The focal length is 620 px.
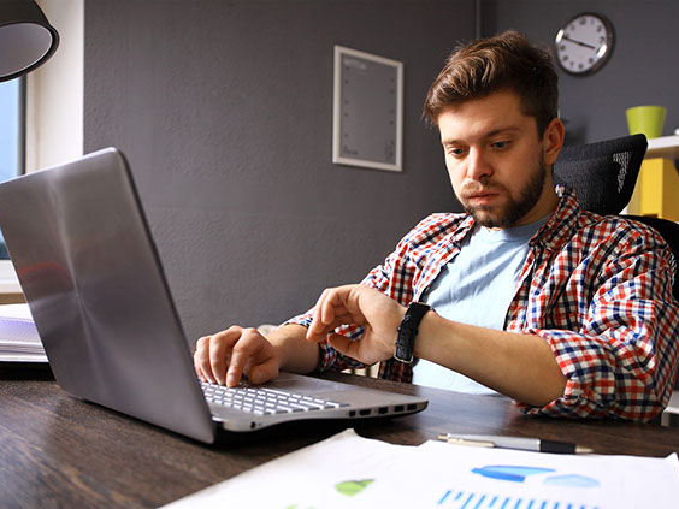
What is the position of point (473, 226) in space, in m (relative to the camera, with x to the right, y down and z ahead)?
(0.29, -0.06, 1.33)

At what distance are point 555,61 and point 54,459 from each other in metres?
3.13

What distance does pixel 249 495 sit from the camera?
0.45 meters

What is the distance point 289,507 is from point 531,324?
72cm

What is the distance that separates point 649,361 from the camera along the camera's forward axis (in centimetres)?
78

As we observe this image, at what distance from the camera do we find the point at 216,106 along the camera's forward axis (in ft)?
7.94

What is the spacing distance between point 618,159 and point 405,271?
0.49 m

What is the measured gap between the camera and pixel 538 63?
1.20 metres

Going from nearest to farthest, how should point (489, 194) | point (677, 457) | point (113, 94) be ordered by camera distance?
point (677, 457), point (489, 194), point (113, 94)

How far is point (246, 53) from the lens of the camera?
98.5 inches

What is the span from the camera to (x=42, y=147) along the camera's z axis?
2.29 meters

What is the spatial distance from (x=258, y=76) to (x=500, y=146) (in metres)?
1.64

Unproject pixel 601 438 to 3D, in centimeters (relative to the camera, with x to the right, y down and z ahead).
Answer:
(27, 19, 63)

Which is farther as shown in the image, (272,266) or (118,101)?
(272,266)

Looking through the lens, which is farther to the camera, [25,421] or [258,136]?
[258,136]

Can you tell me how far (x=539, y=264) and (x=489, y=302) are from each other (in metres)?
0.13

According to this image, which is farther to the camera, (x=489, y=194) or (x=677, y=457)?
(x=489, y=194)

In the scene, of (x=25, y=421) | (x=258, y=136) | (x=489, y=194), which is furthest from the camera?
(x=258, y=136)

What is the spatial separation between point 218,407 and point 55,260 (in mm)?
228

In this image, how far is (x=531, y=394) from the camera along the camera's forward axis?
0.76m

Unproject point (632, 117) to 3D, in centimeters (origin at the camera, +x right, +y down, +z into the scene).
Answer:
(124, -58, 259)

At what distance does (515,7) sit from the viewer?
3327mm

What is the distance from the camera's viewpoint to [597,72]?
298 cm
